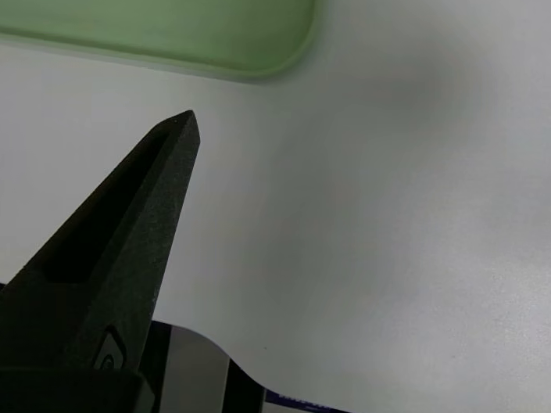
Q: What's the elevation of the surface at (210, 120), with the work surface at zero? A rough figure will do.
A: Approx. 0.00 m
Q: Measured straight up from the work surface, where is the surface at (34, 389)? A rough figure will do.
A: Approx. 0.22 m
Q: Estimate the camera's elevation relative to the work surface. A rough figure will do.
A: Approx. 0.26 m
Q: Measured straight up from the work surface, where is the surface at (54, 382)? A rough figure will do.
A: Approx. 0.21 m
